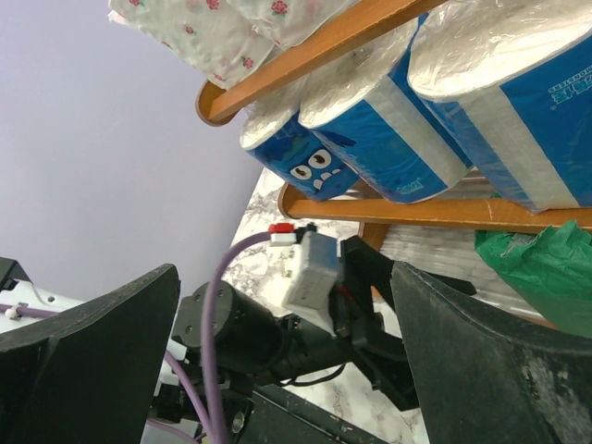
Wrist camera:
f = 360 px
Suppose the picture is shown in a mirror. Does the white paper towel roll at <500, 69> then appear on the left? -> yes
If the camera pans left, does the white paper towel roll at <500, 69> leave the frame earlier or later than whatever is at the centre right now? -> earlier
